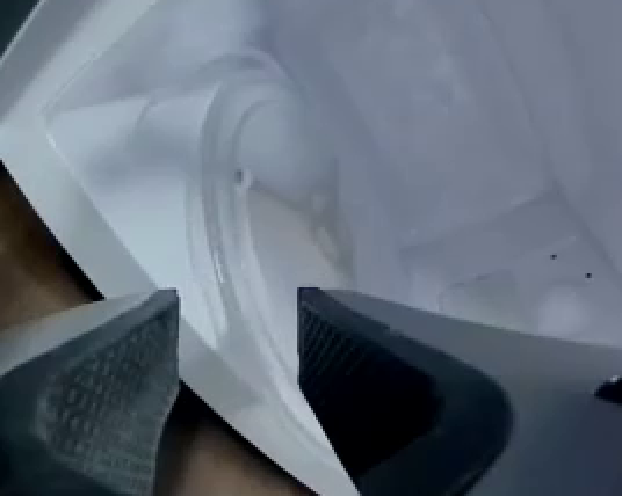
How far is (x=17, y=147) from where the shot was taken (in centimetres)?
8.2

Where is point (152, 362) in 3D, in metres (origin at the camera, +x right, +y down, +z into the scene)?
(-0.042, 0.034, 0.095)

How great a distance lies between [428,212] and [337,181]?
0.405ft

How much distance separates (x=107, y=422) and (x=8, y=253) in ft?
0.25

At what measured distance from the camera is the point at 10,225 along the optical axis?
10.3 cm

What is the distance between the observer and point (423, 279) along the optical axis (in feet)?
1.16

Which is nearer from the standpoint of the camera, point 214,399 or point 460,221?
point 214,399

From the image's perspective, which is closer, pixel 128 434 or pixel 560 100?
pixel 128 434

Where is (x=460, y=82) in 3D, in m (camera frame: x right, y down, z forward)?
(0.139, -0.138, 0.285)

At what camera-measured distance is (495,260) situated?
1.049 ft

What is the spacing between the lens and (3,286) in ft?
0.33

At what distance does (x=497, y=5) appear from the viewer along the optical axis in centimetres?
22.1

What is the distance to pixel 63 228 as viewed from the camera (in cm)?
9.9

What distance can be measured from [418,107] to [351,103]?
63mm

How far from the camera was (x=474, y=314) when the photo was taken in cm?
29.6

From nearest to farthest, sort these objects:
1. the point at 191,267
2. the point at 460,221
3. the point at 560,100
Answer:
the point at 191,267
the point at 560,100
the point at 460,221

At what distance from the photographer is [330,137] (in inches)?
13.09

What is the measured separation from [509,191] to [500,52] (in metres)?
0.14

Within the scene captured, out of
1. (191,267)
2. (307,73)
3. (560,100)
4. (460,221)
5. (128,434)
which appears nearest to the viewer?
(128,434)

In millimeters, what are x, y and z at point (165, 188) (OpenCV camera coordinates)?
(-51, -19, 118)

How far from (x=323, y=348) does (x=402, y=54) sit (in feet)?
0.91

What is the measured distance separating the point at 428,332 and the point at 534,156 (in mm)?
313

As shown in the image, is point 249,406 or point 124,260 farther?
point 249,406
